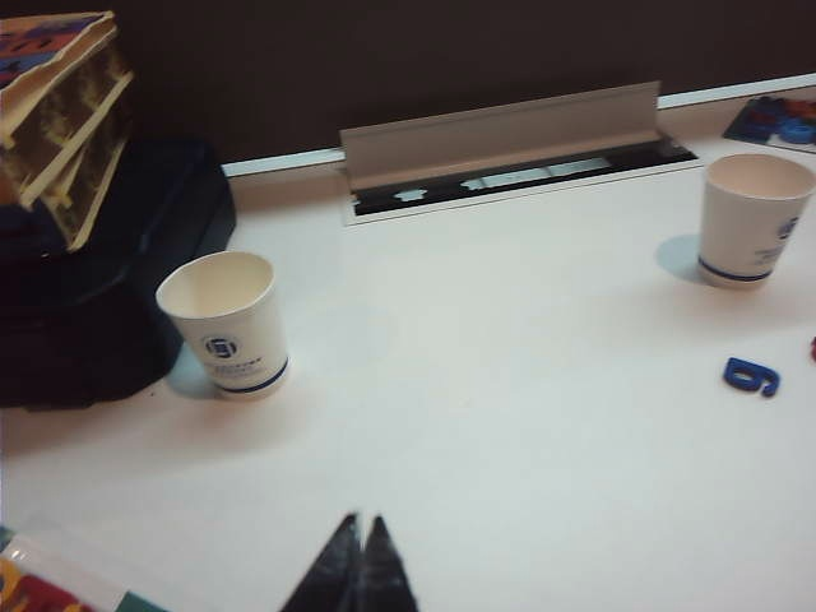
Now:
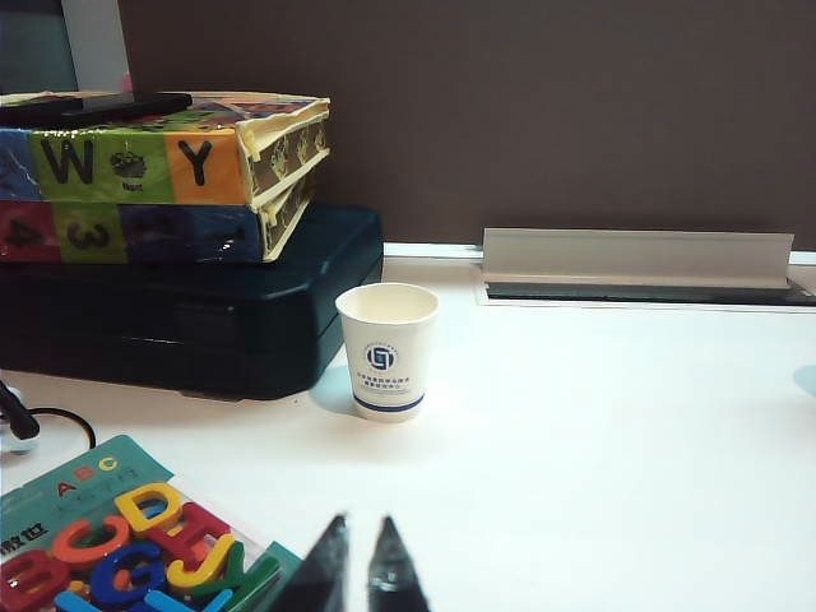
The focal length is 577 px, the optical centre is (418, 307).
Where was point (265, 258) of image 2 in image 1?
[70, 247]
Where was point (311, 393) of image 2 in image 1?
[168, 379]
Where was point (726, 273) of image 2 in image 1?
[597, 134]
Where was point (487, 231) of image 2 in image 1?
[345, 133]
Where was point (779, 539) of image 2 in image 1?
[632, 451]
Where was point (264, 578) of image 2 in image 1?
out of view
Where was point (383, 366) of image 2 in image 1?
[227, 354]
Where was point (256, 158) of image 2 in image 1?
[10, 145]
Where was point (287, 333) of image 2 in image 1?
[116, 332]
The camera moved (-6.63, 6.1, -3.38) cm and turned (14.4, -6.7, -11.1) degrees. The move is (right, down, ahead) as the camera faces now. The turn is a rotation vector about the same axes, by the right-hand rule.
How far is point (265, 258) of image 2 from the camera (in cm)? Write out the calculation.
In image 1: (70, 247)
Lens distortion: small
Corrected for the turn = (70, 247) rotated by (-14.4, 6.7, 11.1) degrees = (161, 336)
Shift in x = 161 - 265 = -104 px
Pixels from centre = 161 - 418 = -257 px
Depth = (focal length × move right - pixels from centre × move ahead) / shift = (577 × (-6.63) - (-257) × (-3.38)) / (-104) = (-3825.51 - 868.66) / (-104) = -4694.17 / (-104) = 45.1 cm
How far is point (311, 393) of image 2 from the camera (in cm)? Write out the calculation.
In image 1: (168, 379)
Lens distortion: small
Corrected for the turn = (168, 379) rotated by (-14.4, 6.7, 11.1) degrees = (210, 482)
Shift in x = 210 - 311 = -101 px
Pixels from centre = 210 - 418 = -208 px
Depth = (focal length × move right - pixels from centre × move ahead) / shift = (577 × (-6.63) - (-208) × (-3.38)) / (-101) = (-3825.51 - 703.04) / (-101) = -4528.55 / (-101) = 44.8 cm
